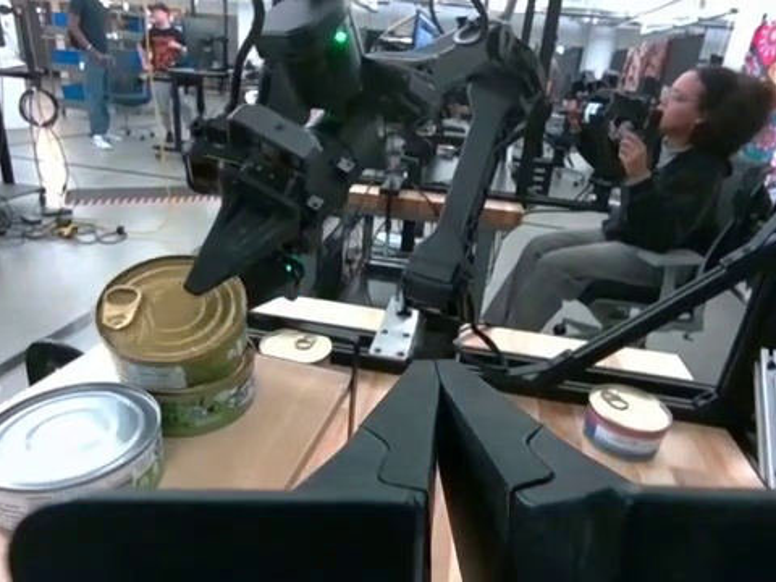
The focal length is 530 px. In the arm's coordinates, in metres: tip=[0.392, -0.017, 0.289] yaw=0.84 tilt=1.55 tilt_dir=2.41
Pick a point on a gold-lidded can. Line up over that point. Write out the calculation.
Gold-lidded can: at (207, 406)
Where the gripper would land: below the image
Offset right in the image ≈ -0.110 m
Offset up in the image ≈ 0.171 m
Image right, in the arm's axes = (cos(yaw), sin(yaw)) = (cos(0.84), sin(0.84)) = (0.667, 0.745)
Image up, in the arm's axes = (-sin(yaw), cos(yaw)) = (-0.745, 0.667)
Move = offset right × image right + offset up × image up = -0.110 × (0.667, 0.745) + 0.171 × (-0.745, 0.667) = (-0.201, 0.032) m
Target = tip + move = (0.392, -0.017) + (-0.201, 0.032) = (0.191, 0.015) m
Distance to move = √((-0.201)² + 0.032²) = 0.204 m
Lined up to begin with (within 0.02 m)? 0.204 ≥ 0.02, so no
